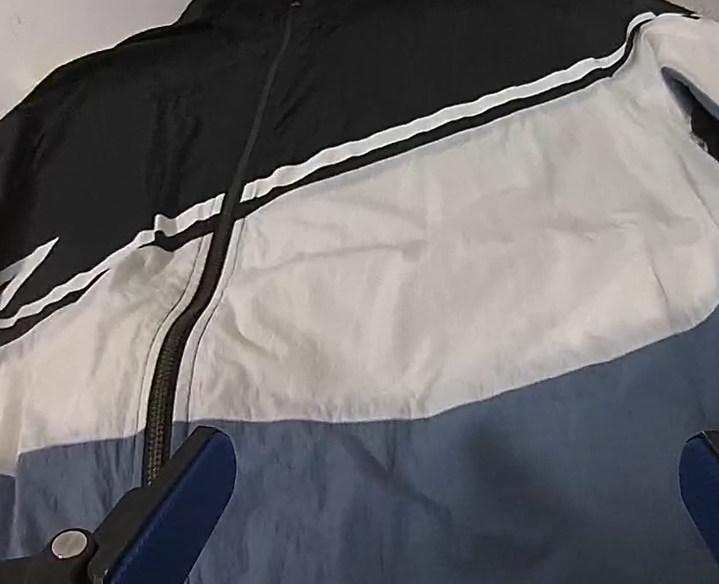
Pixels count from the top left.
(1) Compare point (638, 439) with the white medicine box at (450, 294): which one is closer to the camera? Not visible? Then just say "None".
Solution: None
